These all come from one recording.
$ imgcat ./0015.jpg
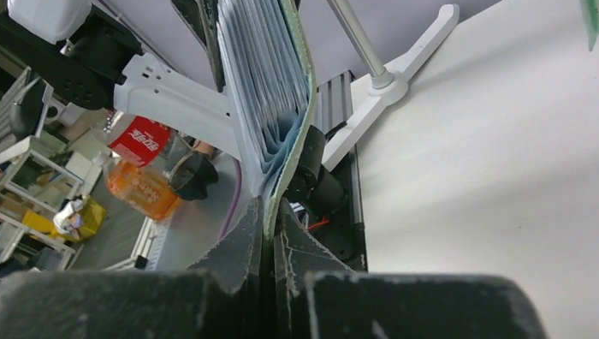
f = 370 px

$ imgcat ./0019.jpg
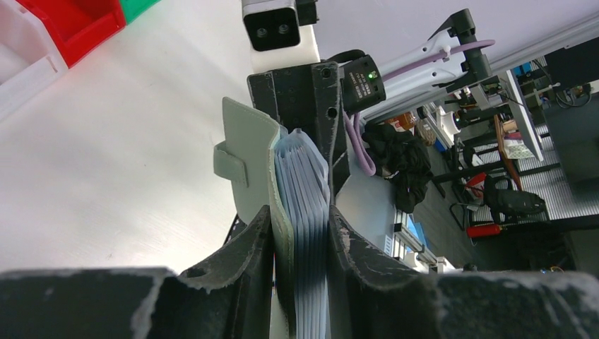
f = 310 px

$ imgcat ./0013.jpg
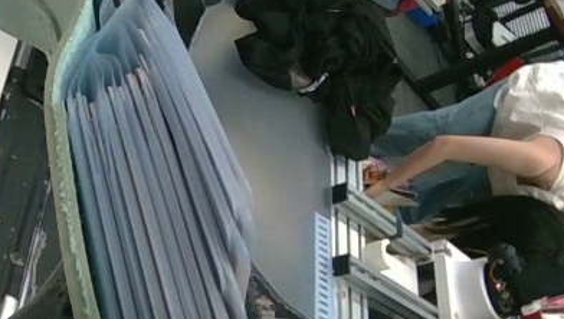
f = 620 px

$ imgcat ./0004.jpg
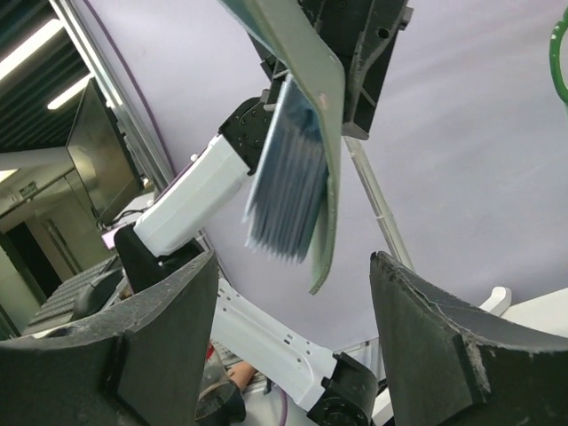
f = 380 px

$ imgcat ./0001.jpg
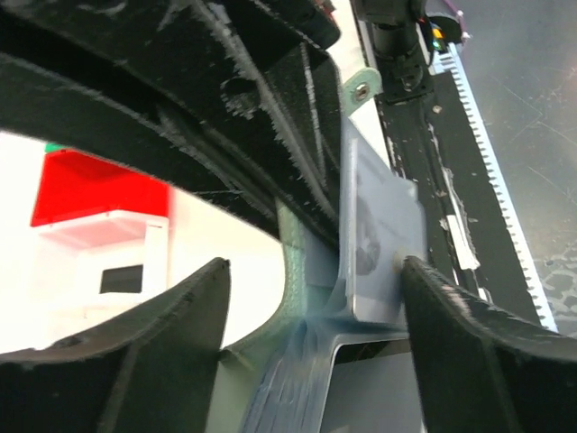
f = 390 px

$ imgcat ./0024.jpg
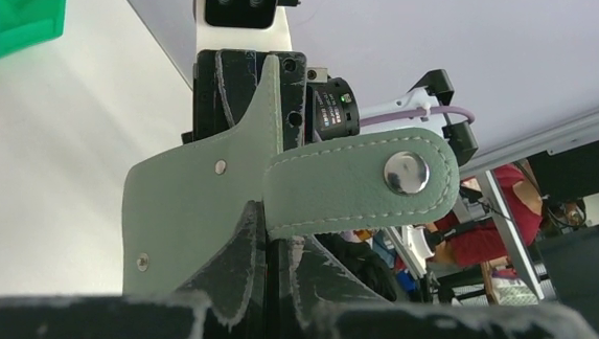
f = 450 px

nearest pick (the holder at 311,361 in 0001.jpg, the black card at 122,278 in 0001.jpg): The holder
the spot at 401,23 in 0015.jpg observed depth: 66.9 cm
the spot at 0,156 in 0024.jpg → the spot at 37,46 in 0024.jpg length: 17.3 cm
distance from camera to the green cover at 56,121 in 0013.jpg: 9.8 cm
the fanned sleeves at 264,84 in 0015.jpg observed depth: 12.0 cm
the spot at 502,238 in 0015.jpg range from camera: 38.5 cm
